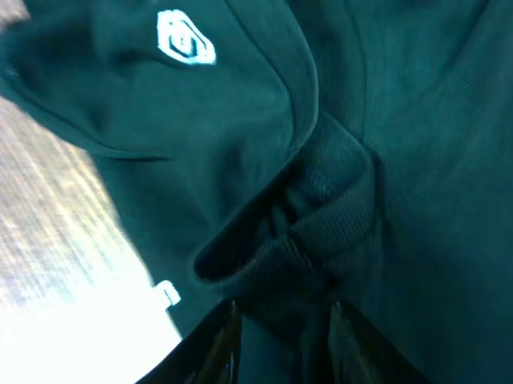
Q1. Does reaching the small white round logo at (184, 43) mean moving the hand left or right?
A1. My answer: left.

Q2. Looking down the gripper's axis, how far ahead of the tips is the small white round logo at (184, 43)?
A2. 58 millimeters forward.

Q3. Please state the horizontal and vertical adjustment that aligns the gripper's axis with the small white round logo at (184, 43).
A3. You'd move 35 millimeters left and 68 millimeters up.

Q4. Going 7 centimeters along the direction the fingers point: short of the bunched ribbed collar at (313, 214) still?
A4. No.

